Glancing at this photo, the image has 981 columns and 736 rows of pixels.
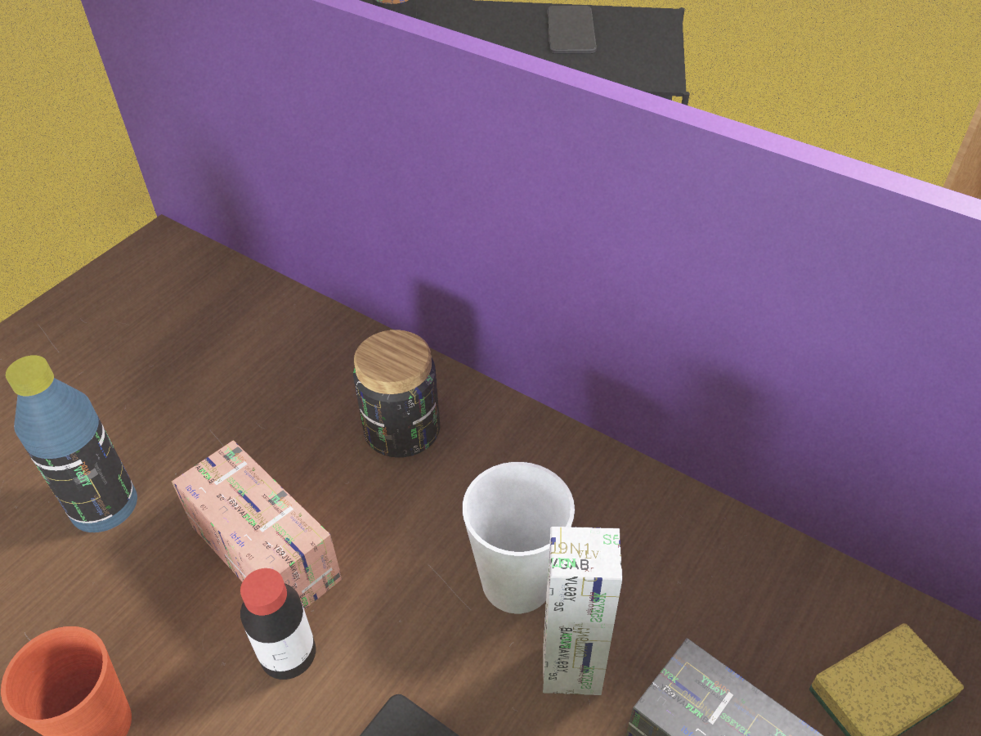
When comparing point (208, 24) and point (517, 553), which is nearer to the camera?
point (517, 553)

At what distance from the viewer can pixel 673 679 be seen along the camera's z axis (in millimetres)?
621

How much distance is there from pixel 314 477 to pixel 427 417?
0.119 metres

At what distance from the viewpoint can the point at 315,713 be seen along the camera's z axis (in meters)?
0.678

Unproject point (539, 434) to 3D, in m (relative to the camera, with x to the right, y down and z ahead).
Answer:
(0.047, 0.063, 0.856)

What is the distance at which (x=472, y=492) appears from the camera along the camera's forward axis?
685mm

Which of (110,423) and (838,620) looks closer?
(838,620)

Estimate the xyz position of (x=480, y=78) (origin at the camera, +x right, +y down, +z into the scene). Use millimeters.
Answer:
(-8, -214, 670)

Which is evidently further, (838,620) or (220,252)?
(220,252)

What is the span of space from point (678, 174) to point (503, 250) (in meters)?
0.198

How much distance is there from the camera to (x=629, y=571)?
75.6 centimetres

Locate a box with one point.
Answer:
[580, 608]

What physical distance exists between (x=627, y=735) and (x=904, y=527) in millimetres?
271

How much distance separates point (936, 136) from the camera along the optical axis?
257.1 cm

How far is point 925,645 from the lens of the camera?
68.2 centimetres

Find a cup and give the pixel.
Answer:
[515, 524]

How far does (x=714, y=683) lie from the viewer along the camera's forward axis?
619 millimetres

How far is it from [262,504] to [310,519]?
0.043 meters

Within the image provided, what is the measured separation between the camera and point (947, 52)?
289.5 centimetres
